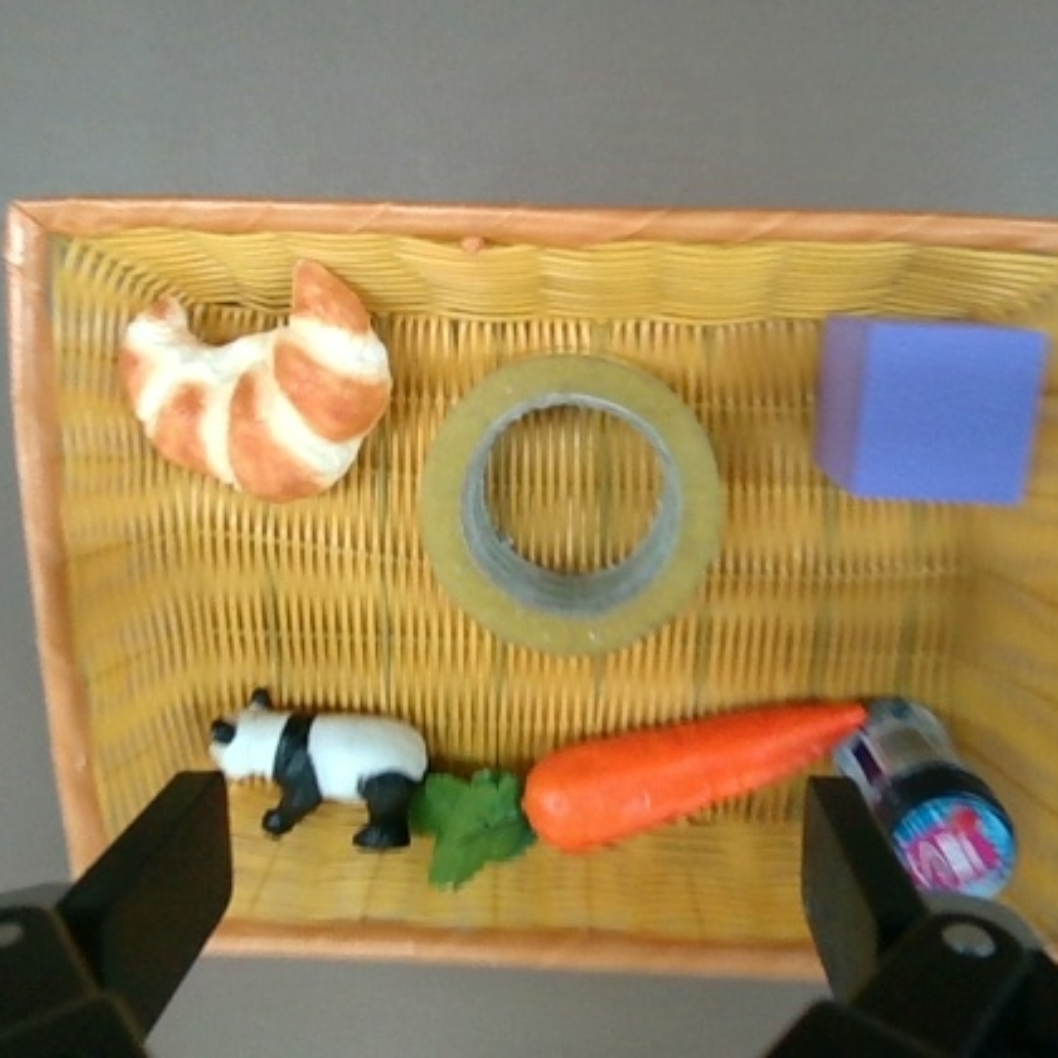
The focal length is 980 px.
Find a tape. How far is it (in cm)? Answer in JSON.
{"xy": [532, 605], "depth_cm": 36.3}
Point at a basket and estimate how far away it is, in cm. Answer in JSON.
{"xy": [185, 593], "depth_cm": 40.7}
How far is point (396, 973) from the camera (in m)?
0.444
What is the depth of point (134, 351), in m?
0.360
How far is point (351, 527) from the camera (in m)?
0.407
